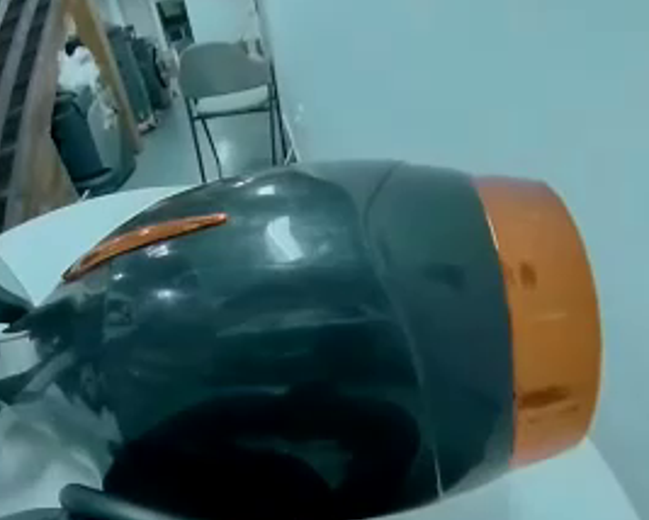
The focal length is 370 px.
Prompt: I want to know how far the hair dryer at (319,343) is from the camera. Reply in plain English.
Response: The camera is separated from the hair dryer at (319,343) by 0.06 m.

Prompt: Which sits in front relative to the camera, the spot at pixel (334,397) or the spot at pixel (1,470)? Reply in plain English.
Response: Between the spot at pixel (334,397) and the spot at pixel (1,470), the lens is nearest to the spot at pixel (334,397).

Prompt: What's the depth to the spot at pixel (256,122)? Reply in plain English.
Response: Relative to the camera, the spot at pixel (256,122) sits at a depth of 2.94 m.

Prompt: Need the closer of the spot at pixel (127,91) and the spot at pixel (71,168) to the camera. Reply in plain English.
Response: When the spot at pixel (127,91) and the spot at pixel (71,168) are compared by distance to the camera, the closer is the spot at pixel (71,168).

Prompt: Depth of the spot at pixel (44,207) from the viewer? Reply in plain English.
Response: The z-distance from the camera to the spot at pixel (44,207) is 1.64 m.

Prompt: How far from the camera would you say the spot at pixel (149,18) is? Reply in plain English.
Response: Relative to the camera, the spot at pixel (149,18) sits at a depth of 4.30 m.

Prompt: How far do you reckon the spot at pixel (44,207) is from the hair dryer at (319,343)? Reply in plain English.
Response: The estimated distance from the hair dryer at (319,343) to the spot at pixel (44,207) is 2.19 m.

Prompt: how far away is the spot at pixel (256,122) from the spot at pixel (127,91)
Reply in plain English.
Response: distance from the spot at pixel (127,91) to the spot at pixel (256,122) is roughly 1.49 m

